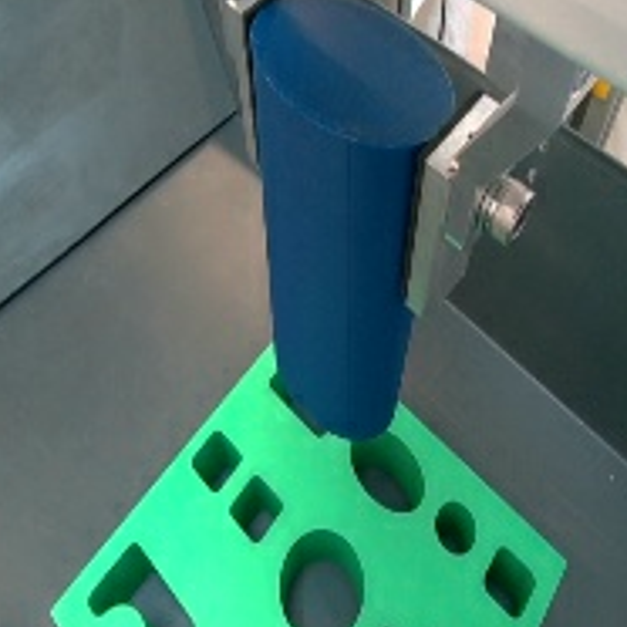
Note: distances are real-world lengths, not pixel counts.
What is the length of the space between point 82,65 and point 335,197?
49.9 centimetres

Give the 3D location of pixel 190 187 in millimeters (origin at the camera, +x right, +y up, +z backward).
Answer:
(-130, 101, -560)

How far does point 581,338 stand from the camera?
0.398m

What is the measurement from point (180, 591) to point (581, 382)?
12.67 inches

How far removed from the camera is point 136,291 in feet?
1.639

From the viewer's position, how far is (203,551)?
33.8 cm

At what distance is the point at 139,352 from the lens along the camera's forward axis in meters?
0.469

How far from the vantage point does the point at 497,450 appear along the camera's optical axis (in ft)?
1.374

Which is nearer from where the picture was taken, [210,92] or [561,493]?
[561,493]

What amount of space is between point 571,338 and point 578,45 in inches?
14.71

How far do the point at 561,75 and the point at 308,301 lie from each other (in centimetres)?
7.5

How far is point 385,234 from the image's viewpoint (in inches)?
4.93

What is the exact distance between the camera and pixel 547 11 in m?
0.073

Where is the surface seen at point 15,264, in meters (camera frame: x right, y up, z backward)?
(-0.282, 0.035, -0.498)

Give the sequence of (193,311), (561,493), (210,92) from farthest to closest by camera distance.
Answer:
1. (210,92)
2. (193,311)
3. (561,493)

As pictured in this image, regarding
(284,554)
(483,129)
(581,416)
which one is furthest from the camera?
(581,416)

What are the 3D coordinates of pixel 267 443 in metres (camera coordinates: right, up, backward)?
(-0.032, -0.069, -0.371)

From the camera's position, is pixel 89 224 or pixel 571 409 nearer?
pixel 571 409

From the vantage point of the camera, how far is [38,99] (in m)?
0.507

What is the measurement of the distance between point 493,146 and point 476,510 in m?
0.279

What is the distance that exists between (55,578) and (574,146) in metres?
0.426

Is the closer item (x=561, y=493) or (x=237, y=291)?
(x=561, y=493)

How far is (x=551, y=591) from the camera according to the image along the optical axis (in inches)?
12.74
